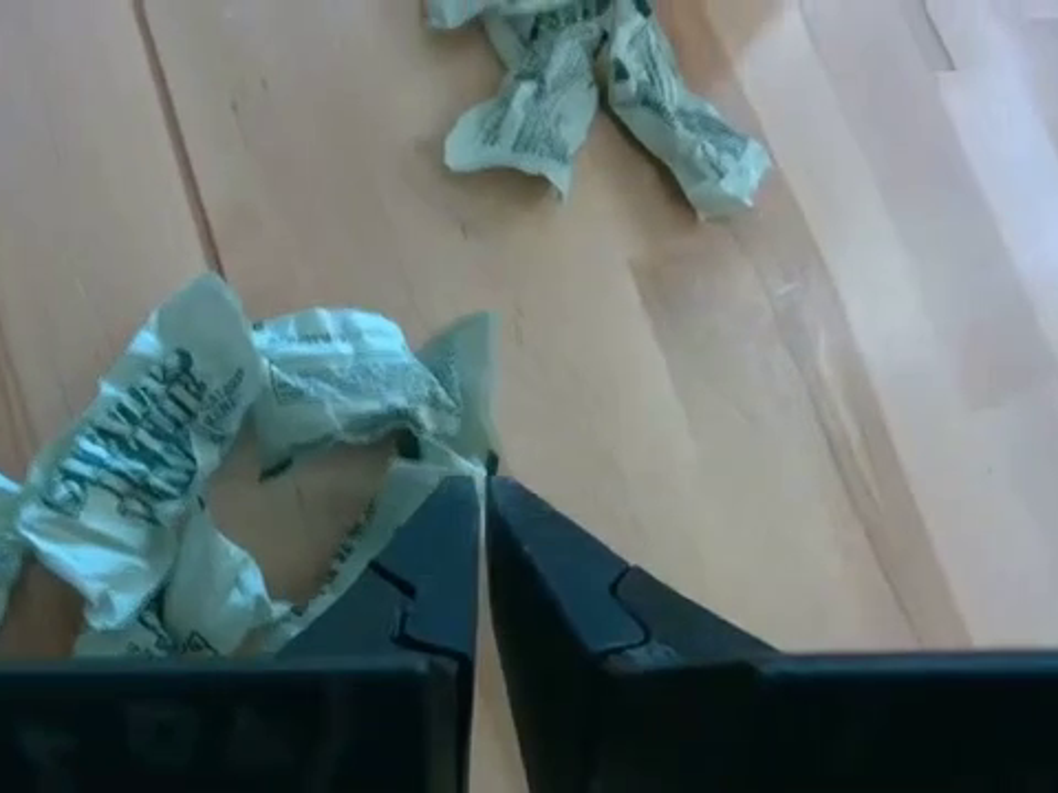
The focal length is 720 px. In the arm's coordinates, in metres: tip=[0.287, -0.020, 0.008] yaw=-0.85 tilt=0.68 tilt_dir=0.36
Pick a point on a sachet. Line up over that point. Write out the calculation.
Sachet: pixel (303, 419)
Spot straight below the gripper: (449, 528)
Gap right in the image ≈ -0.029 m
Gap up in the image ≈ 0.016 m
Image right, in the arm's axes = (cos(yaw), sin(yaw)) = (cos(-0.85), sin(-0.85)) = (0.660, -0.751)
Image up, in the arm's axes = (-sin(yaw), cos(yaw)) = (0.751, 0.660)
Move = gap right × image right + gap up × image up = -0.029 × (0.660, -0.751) + 0.016 × (0.751, 0.660) = (-0.007, 0.032) m
Goal = tip + move = (0.287, -0.020) + (-0.007, 0.032) = (0.280, 0.012) m
Length of the move = √((-0.007)² + 0.032²) = 0.033 m
Already lined up (within 0.02 m)? 0.033 ≥ 0.02, so no
